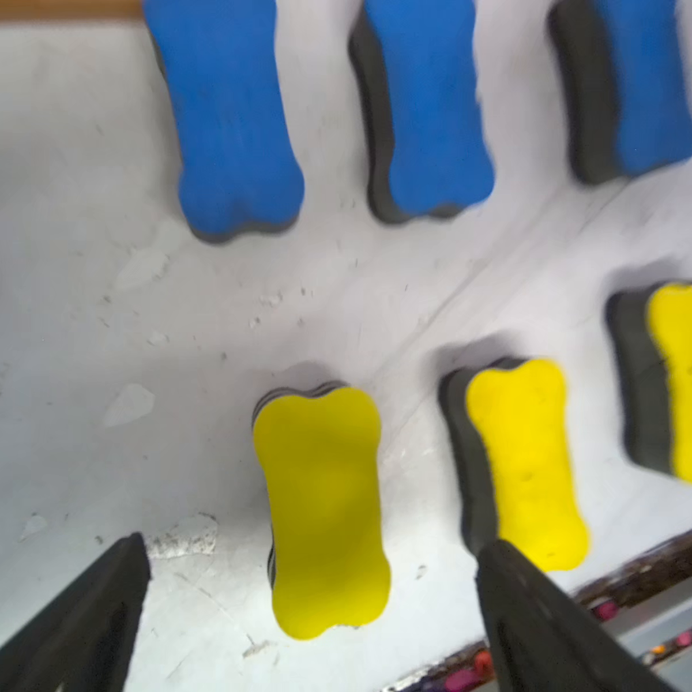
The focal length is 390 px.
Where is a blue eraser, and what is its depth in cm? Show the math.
Position in the image: (213, 37)
Endpoints: (176, 122), (282, 105)
Apparent size = sqrt((282 - 176)**2 + (122 - 105)**2) = 107 px
Real size ~ 3.1 cm
Depth = focal length * real size / apparent size = 390 * 3.1 / 107 = 11.3 cm
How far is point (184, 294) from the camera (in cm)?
13.1
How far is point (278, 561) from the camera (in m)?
0.118
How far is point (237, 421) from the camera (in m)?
0.135
